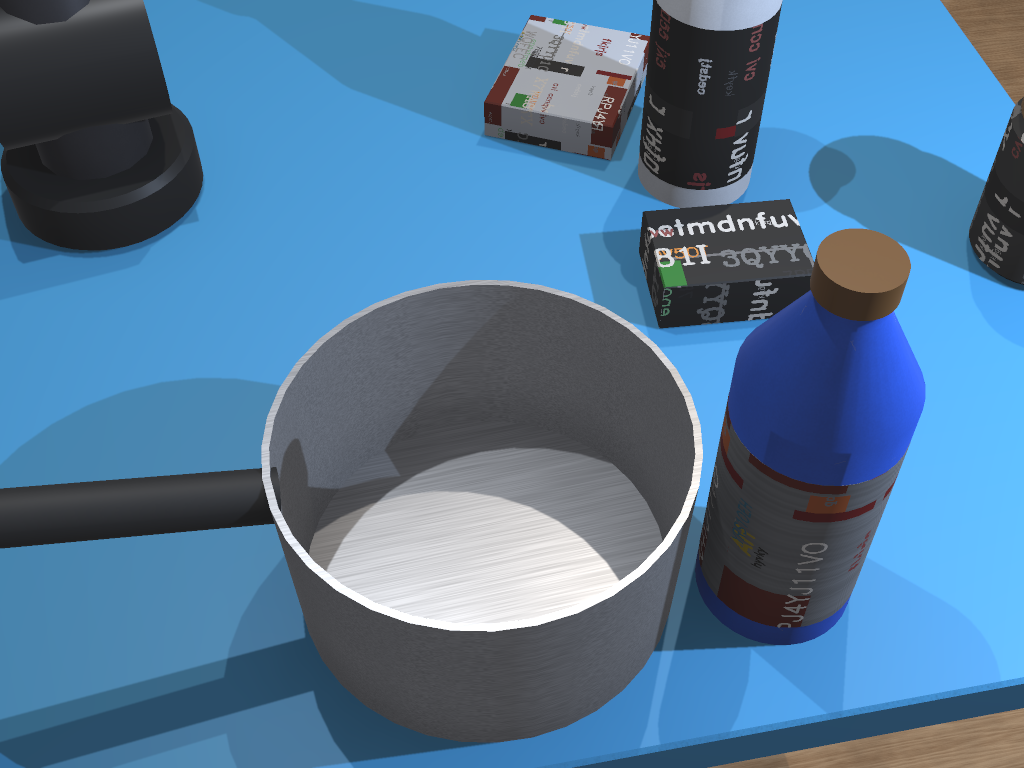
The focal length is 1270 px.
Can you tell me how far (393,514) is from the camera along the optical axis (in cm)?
57.6

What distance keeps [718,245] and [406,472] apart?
0.200m

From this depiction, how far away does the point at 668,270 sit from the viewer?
0.638 meters

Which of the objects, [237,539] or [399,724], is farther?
[237,539]

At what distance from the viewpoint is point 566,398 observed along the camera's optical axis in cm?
58.5

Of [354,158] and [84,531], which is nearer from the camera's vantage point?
[84,531]

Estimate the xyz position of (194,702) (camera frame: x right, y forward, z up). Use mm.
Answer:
(-131, 521, -131)

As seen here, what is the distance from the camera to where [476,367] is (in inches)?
22.89

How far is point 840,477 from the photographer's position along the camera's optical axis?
0.444 metres

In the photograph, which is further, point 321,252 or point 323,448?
point 321,252

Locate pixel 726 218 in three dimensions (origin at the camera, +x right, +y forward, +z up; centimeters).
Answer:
(11.2, 66.3, 8.7)

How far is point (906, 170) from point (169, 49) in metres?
0.464

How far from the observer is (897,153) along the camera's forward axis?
74.4cm

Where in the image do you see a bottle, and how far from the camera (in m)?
(811, 446), 0.435 m

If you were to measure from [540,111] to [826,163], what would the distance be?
16.9 cm

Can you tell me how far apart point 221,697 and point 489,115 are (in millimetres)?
377

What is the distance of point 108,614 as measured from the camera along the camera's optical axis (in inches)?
21.57

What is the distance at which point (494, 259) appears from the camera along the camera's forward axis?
0.688 meters
